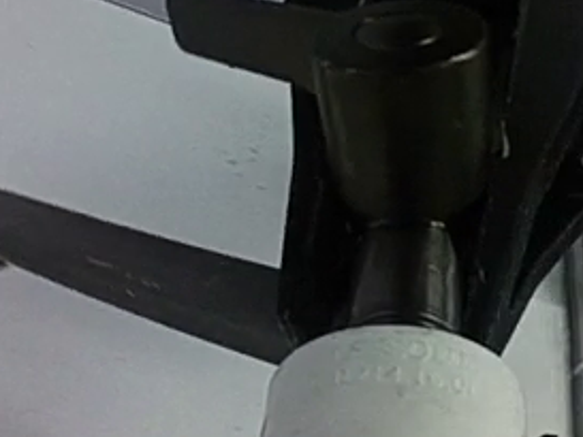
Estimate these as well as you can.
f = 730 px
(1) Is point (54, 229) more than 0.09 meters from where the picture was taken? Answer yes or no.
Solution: yes
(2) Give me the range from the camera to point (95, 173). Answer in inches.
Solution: 21.4 inches
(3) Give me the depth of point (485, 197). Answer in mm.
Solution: 122 millimeters
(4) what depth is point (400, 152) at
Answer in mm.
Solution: 112 millimeters
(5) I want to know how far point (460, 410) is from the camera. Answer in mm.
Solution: 84 millimeters
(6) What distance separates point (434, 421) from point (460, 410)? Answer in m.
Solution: 0.004 meters
